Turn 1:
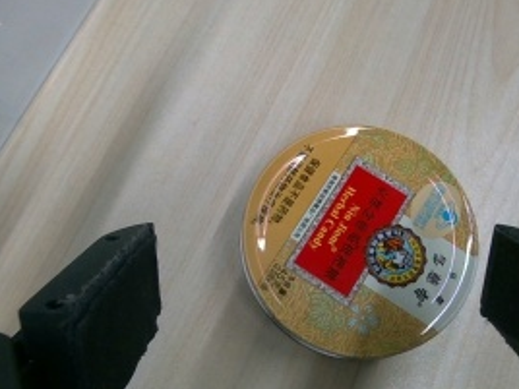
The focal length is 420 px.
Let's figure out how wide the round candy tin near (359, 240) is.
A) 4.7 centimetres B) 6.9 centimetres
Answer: B
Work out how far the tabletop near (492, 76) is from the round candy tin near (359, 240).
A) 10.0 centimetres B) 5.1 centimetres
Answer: A
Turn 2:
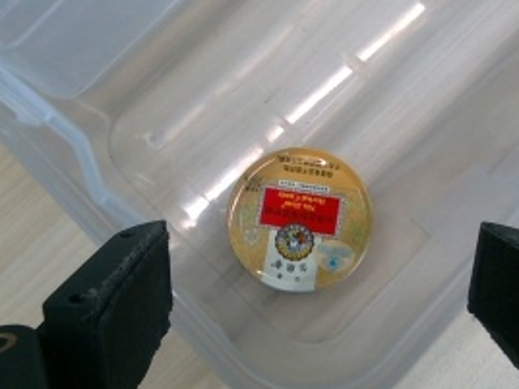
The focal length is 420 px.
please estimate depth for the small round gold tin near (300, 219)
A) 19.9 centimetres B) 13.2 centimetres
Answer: A
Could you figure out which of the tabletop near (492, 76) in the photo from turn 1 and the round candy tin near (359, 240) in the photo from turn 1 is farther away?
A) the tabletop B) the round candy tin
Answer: A
